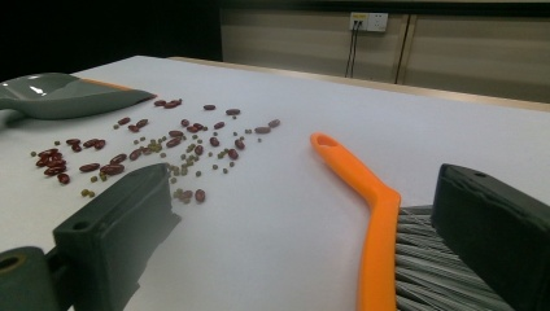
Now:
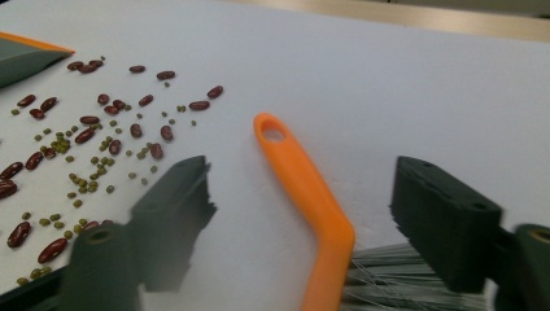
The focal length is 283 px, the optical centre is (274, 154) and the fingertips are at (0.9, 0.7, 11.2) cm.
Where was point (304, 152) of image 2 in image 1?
[352, 154]
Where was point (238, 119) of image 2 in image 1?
[294, 139]
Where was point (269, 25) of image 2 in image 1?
[310, 88]
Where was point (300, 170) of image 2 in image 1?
[351, 162]
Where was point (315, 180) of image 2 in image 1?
[364, 169]
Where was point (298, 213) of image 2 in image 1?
[352, 190]
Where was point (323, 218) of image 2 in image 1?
[374, 189]
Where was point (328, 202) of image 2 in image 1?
[376, 181]
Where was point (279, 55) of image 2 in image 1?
[321, 105]
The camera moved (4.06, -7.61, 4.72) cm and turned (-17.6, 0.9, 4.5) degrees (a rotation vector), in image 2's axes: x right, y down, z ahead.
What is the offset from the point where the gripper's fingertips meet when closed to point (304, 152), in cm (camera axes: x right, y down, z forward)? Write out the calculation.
Match in image 1: (352, 154)
Lens distortion: small
With the camera's turn undone = (352, 154) rotated by (17.6, -0.9, -4.5) degrees = (347, 58)
Shift in y = 58 - 152 = -94 px
Pixels from centre = 58 - 154 = -96 px
Depth = (focal length × move down - pixels from centre × move ahead) / shift = (283 × (-7.61) - (-96) × 4.72) / (-94) = (-2153.63 - (-453.12)) / (-94) = -1700.51 / (-94) = 18.1 cm
Right of the camera = (x - centre x) × depth / focal length = (304 - 274) × 18.1 / 283 = 1.9 cm
Down from the camera = (y - centre y) × depth / focal length = (152 - 154) × 18.1 / 283 = -0.1 cm
Offset = (right, down, depth) - fingertips = (1.9, -0.1, 18.1) - (0.9, 0.7, 11.2) = (1.0, -0.8, 6.9) cm
If I closed now, would that point be between the fingertips? no
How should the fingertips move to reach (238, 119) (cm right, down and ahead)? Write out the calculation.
Match in image 1: (294, 139)
Lens distortion: small
With the camera's turn undone = (294, 139) rotated by (17.6, -0.9, -4.5) degrees = (286, 46)
Shift in y = 46 - 119 = -73 px
Pixels from centre = 46 - 154 = -108 px
Depth = (focal length × move down - pixels from centre × move ahead) / shift = (283 × (-7.61) - (-108) × 4.72) / (-73) = (-2153.63 - (-509.76)) / (-73) = -1643.87 / (-73) = 22.5 cm
Right of the camera = (x - centre x) × depth / focal length = (238 - 274) × 22.5 / 283 = -2.9 cm
Down from the camera = (y - centre y) × depth / focal length = (119 - 154) × 22.5 / 283 = -2.8 cm
Offset = (right, down, depth) - fingertips = (-2.9, -2.8, 22.5) - (0.9, 0.7, 11.2) = (-3.8, -3.5, 11.3) cm
If I closed now, would that point be between the fingertips? no
